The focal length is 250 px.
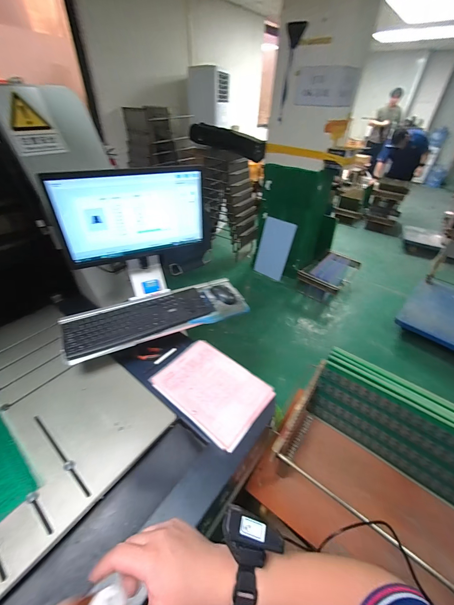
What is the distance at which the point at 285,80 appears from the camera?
1.96 meters

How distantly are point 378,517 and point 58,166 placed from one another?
1.65 meters

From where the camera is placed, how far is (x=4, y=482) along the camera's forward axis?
568 mm

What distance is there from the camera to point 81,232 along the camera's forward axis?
0.72m

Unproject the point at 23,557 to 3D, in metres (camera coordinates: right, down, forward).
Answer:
(-0.382, 0.478, 0.475)

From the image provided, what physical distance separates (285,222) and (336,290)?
847mm

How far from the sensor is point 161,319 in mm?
827

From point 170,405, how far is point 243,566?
0.47 metres

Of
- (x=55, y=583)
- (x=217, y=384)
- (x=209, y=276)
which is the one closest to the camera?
(x=55, y=583)

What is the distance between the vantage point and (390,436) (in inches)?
33.62

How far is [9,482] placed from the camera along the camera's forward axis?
1.864ft

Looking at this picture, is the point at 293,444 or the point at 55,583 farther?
the point at 293,444

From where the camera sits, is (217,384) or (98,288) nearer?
(217,384)

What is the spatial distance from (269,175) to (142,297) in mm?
2044

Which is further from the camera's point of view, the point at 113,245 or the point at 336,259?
the point at 336,259

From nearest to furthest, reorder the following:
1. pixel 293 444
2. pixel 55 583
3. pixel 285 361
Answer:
pixel 55 583 < pixel 293 444 < pixel 285 361

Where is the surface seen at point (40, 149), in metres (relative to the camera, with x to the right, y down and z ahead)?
(-0.631, -0.518, 0.860)

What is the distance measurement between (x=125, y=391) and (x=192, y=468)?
29.0 cm

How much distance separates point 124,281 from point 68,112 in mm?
638

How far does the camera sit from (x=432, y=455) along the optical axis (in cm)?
78.3

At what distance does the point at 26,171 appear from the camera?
2.738ft

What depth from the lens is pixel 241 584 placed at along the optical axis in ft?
0.89

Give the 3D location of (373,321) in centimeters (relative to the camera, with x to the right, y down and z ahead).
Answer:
(130.3, 16.8, 225.0)
